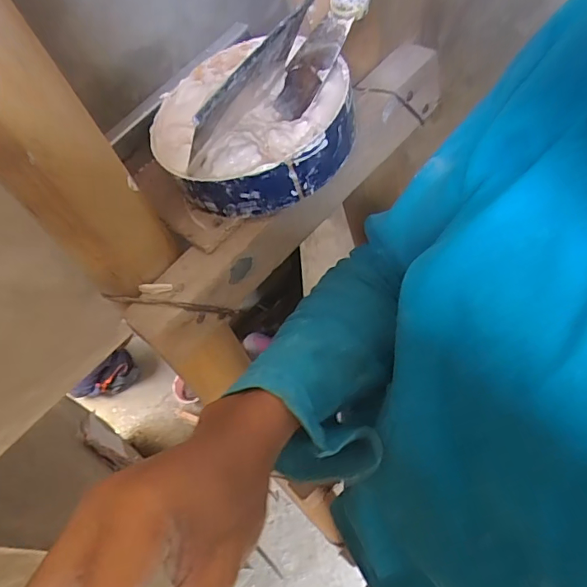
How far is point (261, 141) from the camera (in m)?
0.316
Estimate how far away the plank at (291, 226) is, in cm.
36.5
